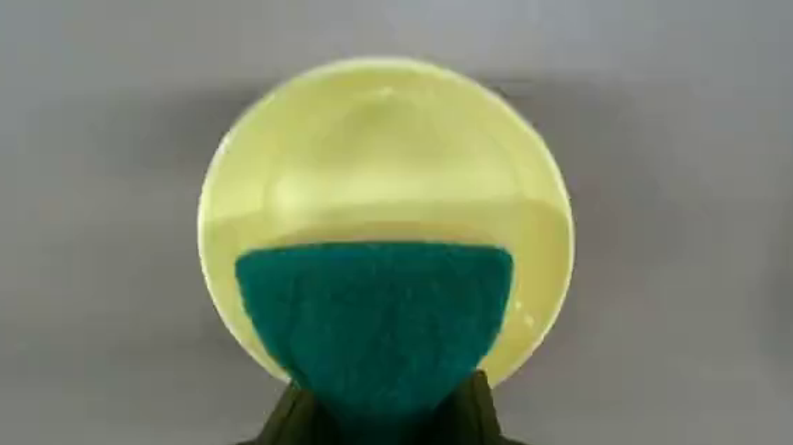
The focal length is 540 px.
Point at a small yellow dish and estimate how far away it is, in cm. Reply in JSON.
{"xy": [387, 153], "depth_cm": 20.3}
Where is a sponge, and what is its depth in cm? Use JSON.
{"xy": [373, 321], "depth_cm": 11.7}
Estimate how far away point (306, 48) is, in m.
0.195
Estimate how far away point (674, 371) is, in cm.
23.3
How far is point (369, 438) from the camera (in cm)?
12.0
